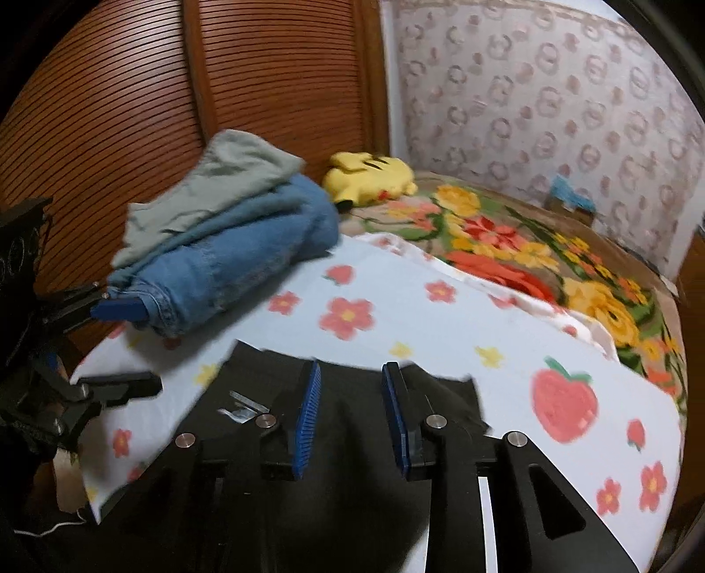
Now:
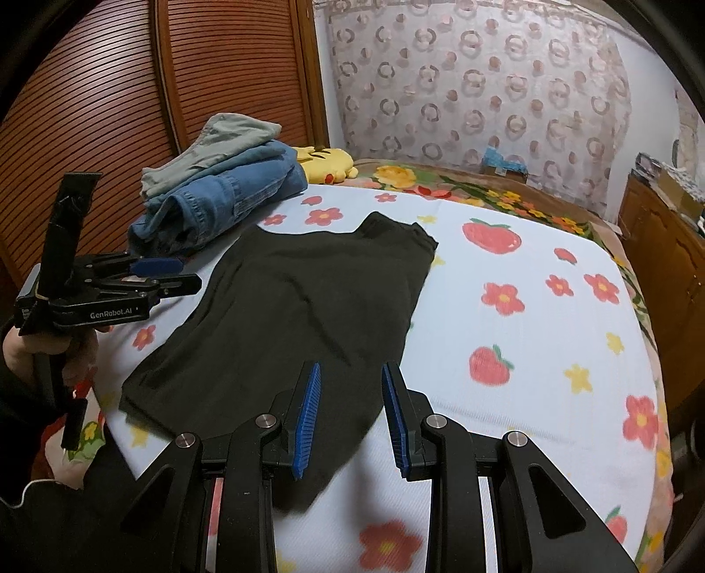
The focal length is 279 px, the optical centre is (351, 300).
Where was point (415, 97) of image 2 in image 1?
[485, 109]
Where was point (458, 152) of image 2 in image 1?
[525, 176]
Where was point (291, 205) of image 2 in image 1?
[312, 278]
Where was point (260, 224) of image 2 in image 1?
[264, 308]
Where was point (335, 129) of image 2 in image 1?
[398, 133]
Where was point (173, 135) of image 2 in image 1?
[203, 133]
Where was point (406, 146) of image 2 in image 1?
[472, 160]
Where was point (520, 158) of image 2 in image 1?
[589, 192]
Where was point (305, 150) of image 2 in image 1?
[359, 157]
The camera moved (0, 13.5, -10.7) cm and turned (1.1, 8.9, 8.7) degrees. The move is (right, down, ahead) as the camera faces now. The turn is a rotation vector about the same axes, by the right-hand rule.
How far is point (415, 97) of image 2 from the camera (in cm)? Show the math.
Same point in image 1: (485, 109)
Lens distortion: too large to triangulate
Depth by eye ~ 145.3 cm
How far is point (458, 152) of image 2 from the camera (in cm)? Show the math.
Same point in image 1: (525, 176)
Lens distortion: too large to triangulate
Depth by eye ~ 158.2 cm
